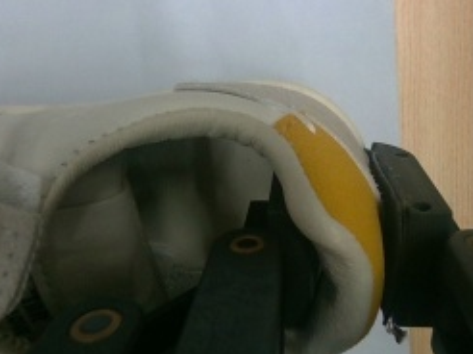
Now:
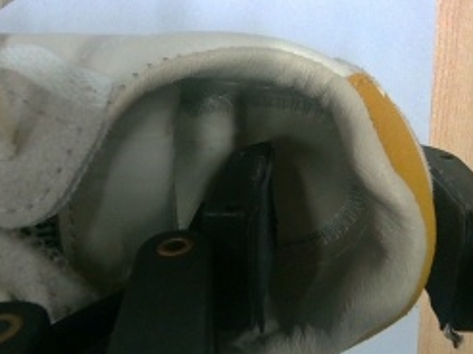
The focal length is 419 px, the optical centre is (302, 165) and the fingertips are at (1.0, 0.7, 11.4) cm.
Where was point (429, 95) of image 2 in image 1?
[397, 92]
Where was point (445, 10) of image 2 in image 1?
[405, 12]
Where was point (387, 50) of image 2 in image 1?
[351, 60]
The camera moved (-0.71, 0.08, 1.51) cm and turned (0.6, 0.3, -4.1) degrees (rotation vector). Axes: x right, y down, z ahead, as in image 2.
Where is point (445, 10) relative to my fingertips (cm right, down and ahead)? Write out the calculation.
In image 1: (405, 12)
Lens distortion: small
Without the rotation = (405, 12) rotated by (-0.6, -0.3, 4.1) degrees = (413, 25)
Parallax in x = 413 - 445 = -32 px
Pixels from centre = 413 - 302 = 111 px
Depth = (focal length * move right - pixels from centre * move ahead) / parallax = (419 * (-0.71) - 111 * 1.51) / (-32) = (-297.49 - 167.61) / (-32) = -465.1 / (-32) = 14.5 cm
Right of the camera = (x - centre x) * depth / focal length = (445 - 302) * 14.5 / 419 = 4.9 cm
Down from the camera = (y - centre y) * depth / focal length = (10 - 165) * 14.5 / 419 = -5.4 cm
Offset = (right, down, depth) - fingertips = (4.9, -5.4, 14.5) - (1.0, 0.7, 11.4) = (3.9, -6.1, 3.1) cm
Would closing now pinch that exact spot? no
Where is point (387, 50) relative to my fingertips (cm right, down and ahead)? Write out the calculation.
In image 1: (351, 60)
Lens distortion: small
Without the rotation = (351, 60) rotated by (-0.6, -0.3, 4.1) degrees = (356, 68)
Parallax in x = 356 - 387 = -31 px
Pixels from centre = 356 - 302 = 54 px
Depth = (focal length * move right - pixels from centre * move ahead) / parallax = (419 * (-0.71) - 54 * 1.51) / (-31) = (-297.49 - 81.54) / (-31) = -379.03 / (-31) = 12.2 cm
Right of the camera = (x - centre x) * depth / focal length = (387 - 302) * 12.2 / 419 = 2.5 cm
Down from the camera = (y - centre y) * depth / focal length = (50 - 165) * 12.2 / 419 = -3.3 cm
Offset = (right, down, depth) - fingertips = (2.5, -3.3, 12.2) - (1.0, 0.7, 11.4) = (1.5, -4.0, 0.8) cm
Would closing now pinch that exact spot? no
